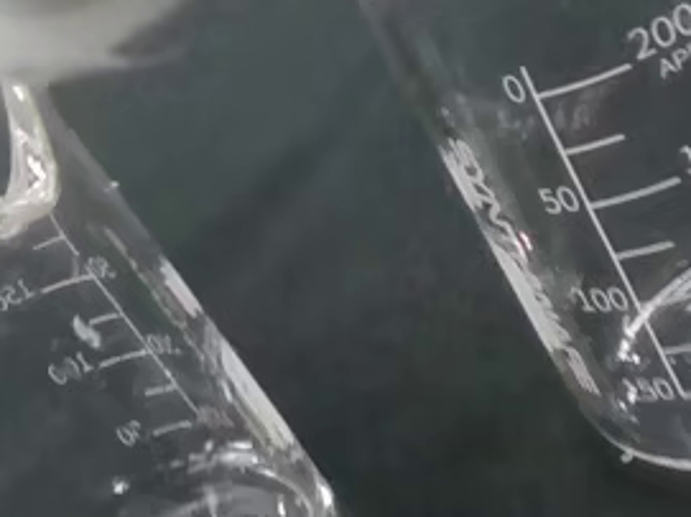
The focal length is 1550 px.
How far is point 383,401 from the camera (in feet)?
0.955

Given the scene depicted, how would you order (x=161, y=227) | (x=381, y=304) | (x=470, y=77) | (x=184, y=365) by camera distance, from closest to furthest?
1. (x=470, y=77)
2. (x=184, y=365)
3. (x=381, y=304)
4. (x=161, y=227)

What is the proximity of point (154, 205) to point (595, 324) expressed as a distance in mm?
213

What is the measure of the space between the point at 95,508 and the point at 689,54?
10.7 centimetres

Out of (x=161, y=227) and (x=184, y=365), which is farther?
(x=161, y=227)

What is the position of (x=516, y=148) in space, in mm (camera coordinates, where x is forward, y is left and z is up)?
(207, -23, 14)

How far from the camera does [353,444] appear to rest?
285mm

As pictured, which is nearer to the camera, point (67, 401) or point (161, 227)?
point (67, 401)

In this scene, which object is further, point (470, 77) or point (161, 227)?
point (161, 227)

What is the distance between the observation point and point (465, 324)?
299 millimetres

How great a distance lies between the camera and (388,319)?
31.3 cm

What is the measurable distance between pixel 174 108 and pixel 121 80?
0.162 ft

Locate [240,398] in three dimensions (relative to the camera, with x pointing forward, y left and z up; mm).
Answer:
(243, 16, -22)

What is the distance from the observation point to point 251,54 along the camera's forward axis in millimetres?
469

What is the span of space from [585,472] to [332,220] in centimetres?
12.7

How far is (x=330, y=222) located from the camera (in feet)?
1.177

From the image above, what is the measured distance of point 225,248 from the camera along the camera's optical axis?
0.374m

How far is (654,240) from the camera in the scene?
21.1cm

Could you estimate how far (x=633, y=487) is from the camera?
23.9 cm

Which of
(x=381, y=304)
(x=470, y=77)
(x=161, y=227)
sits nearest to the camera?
(x=470, y=77)

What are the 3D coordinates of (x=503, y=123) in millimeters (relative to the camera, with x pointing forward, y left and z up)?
(205, -21, 18)

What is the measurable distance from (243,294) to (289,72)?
0.109 m
